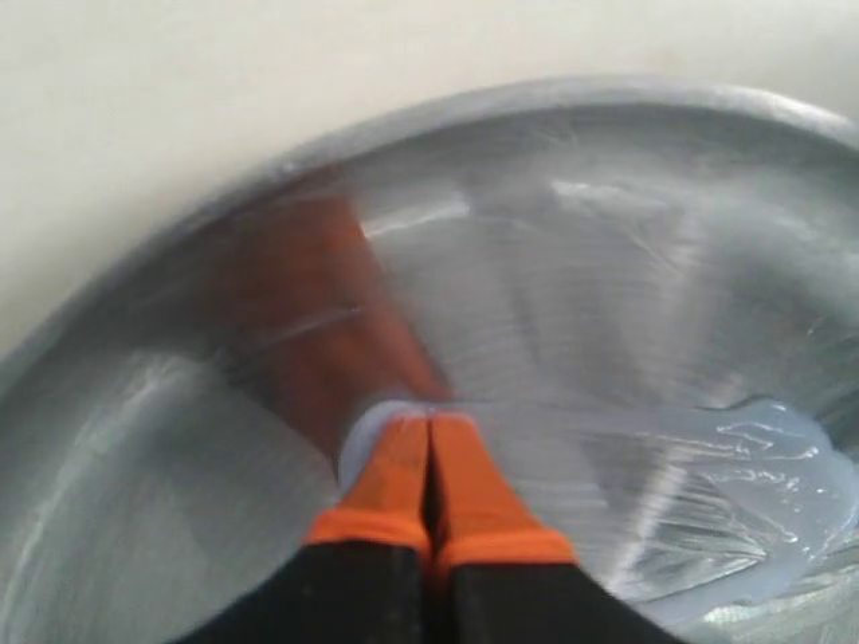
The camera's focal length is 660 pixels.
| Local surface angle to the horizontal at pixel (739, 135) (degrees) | 45 |
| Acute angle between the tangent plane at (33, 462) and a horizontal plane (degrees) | 25 |
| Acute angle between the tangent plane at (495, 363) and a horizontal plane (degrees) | 3 |
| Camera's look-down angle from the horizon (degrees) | 68 |
